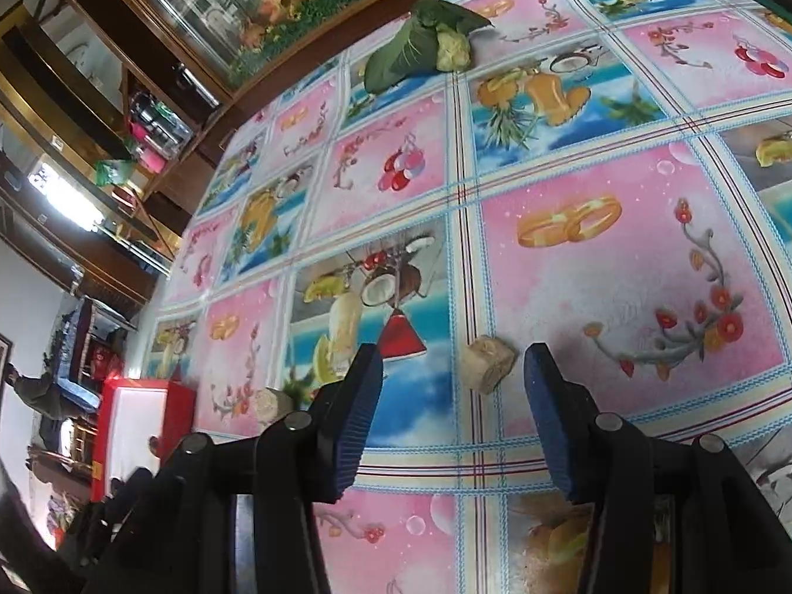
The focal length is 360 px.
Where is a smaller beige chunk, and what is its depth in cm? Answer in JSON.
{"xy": [489, 358], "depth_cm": 13.7}
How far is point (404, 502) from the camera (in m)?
0.136
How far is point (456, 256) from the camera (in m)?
0.192
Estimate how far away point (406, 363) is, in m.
0.173
